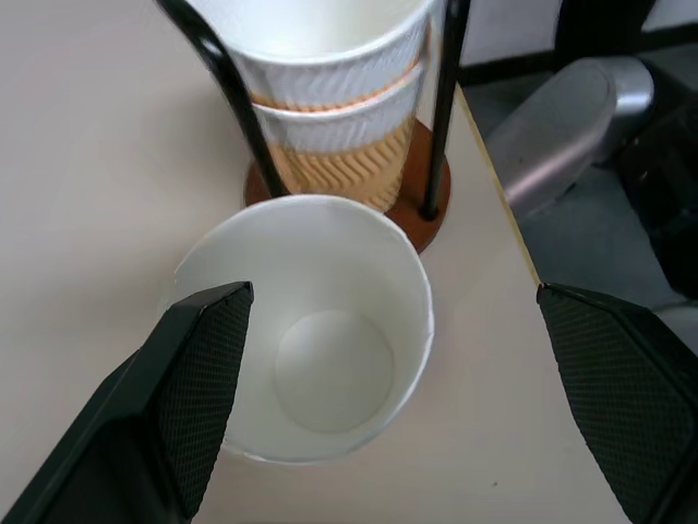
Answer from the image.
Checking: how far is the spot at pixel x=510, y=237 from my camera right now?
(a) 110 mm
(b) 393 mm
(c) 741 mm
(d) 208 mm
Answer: d
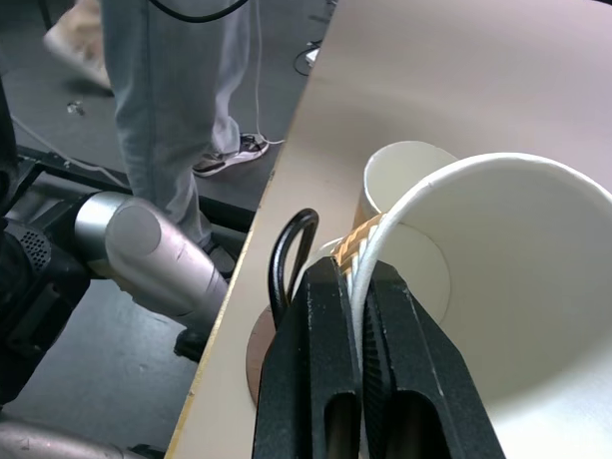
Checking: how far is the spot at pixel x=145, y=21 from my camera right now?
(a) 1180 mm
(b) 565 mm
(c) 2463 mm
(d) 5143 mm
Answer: b
